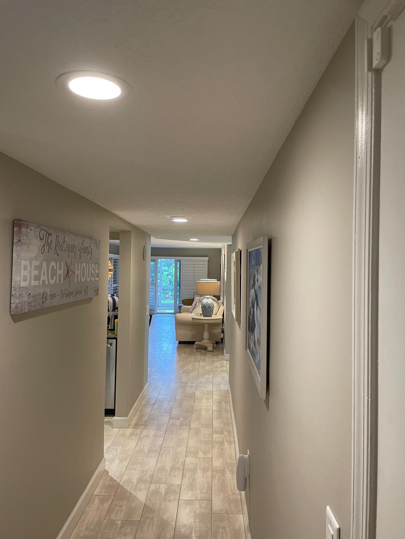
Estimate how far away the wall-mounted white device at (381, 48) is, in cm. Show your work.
Opposite edges: (380, 27), (380, 69)
Physical span: about 6.5 cm
Span in pixels = 69 - 27 = 42 px
Focal length: about 390 px
Depth = focal length * physical span / span in pixels = 390 * 6.5 / 42 = 60.4 cm
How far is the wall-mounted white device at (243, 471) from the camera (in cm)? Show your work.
Opposite edges: (242, 454), (242, 491)
Physical span: about 24.8 cm
Span in pixels = 491 - 454 = 37 px
Depth = focal length * physical span / span in pixels = 390 * 24.8 / 37 = 261.4 cm
